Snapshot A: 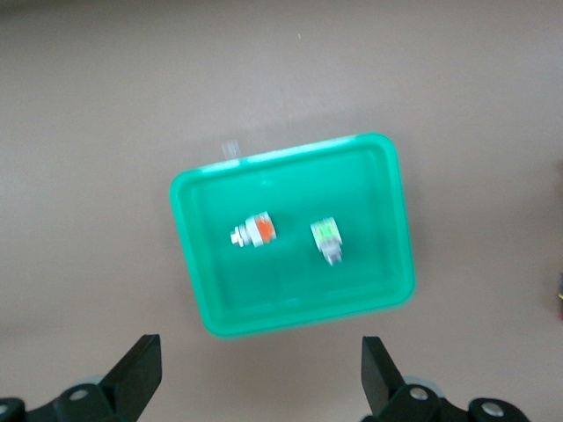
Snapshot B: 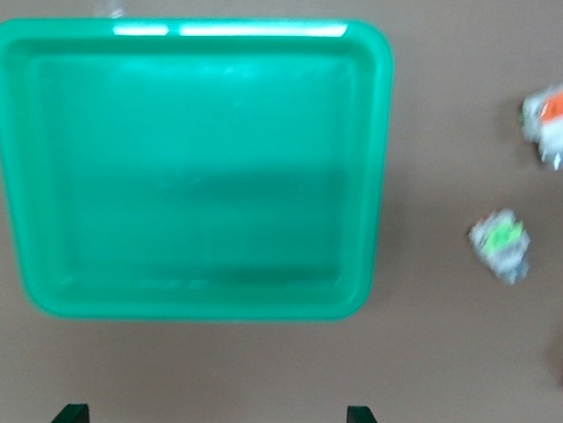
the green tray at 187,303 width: 335mm
